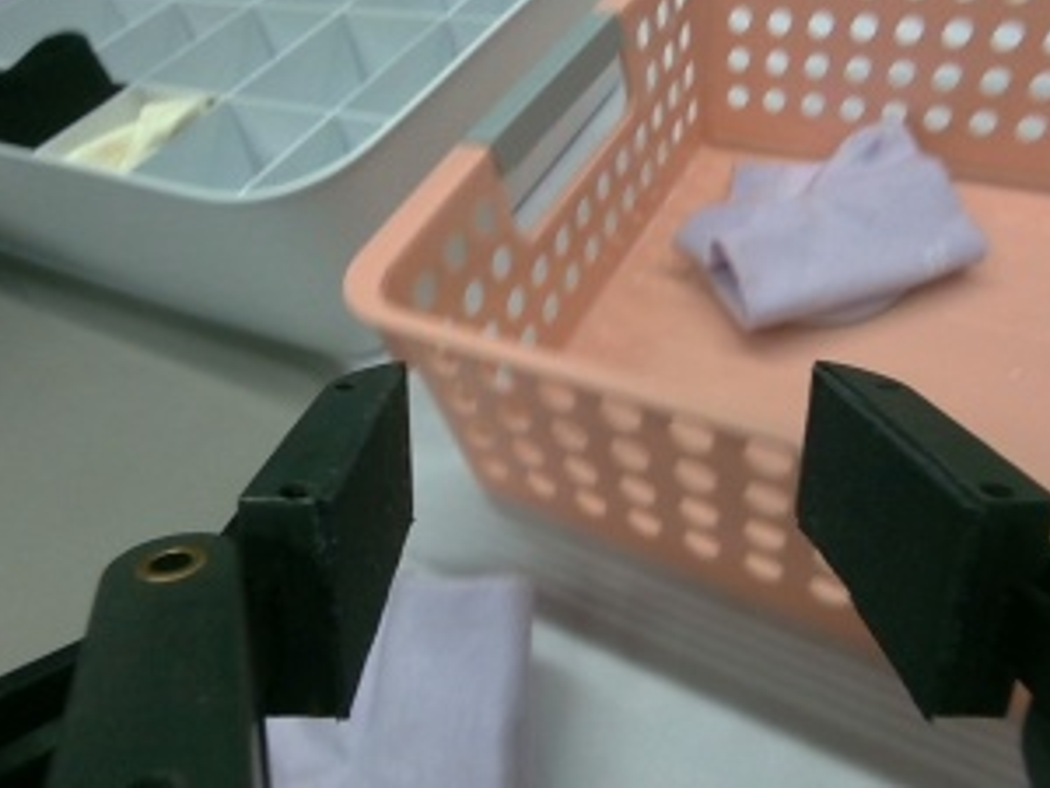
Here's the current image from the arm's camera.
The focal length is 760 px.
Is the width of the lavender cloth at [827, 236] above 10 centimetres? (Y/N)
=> N
